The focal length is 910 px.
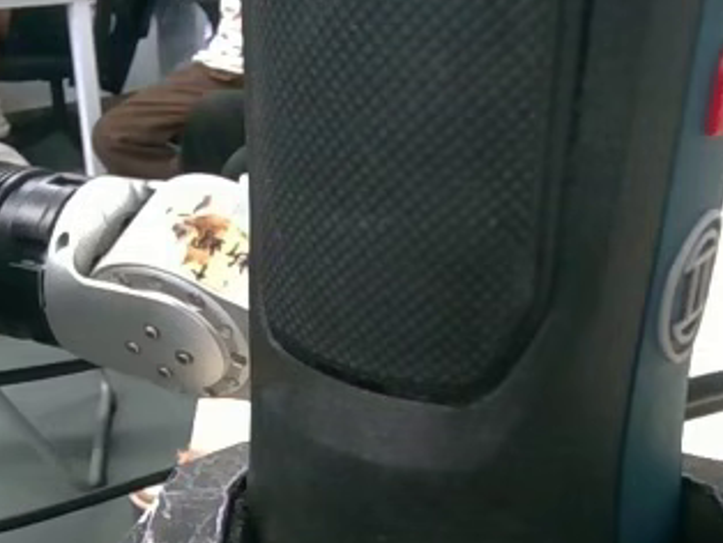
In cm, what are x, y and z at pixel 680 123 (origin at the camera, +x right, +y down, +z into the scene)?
(2.1, -1.0, 5.9)

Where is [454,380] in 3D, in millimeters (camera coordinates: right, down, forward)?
(6, 8, 61)

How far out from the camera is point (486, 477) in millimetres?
63

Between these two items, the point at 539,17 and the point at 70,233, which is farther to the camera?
the point at 70,233

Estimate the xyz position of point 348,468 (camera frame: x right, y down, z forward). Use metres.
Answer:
(-0.001, 0.015, 0.065)

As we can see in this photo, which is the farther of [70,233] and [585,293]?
[70,233]

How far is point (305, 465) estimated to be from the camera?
0.068 meters

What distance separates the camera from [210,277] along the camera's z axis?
26.0 centimetres

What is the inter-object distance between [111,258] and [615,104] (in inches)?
8.94

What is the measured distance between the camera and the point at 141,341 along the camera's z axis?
0.880ft

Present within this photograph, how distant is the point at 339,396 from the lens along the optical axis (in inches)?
2.55

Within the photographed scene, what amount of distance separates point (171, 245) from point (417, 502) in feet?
0.695

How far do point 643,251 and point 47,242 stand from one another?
240 mm

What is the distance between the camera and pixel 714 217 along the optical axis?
65 millimetres

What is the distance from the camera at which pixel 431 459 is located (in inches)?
2.47

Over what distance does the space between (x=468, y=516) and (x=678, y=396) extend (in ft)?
0.062

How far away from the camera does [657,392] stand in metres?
0.065

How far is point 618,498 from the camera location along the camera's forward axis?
0.066 metres

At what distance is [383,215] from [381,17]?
0.041 feet

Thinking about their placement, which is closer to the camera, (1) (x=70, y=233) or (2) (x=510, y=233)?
(2) (x=510, y=233)
